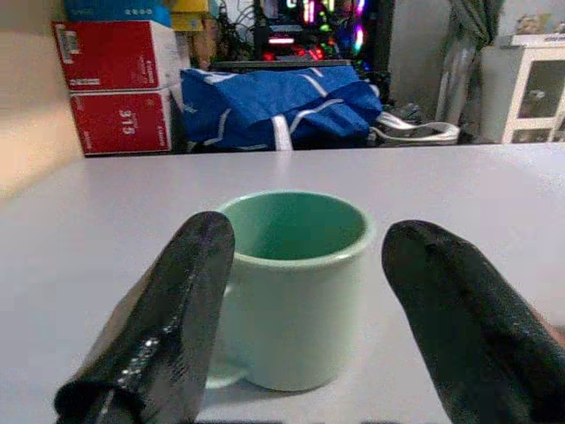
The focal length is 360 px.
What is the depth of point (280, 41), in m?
1.105
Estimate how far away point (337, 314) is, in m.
0.166
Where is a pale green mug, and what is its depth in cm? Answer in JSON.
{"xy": [293, 286], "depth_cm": 15.6}
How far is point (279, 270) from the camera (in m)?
0.154
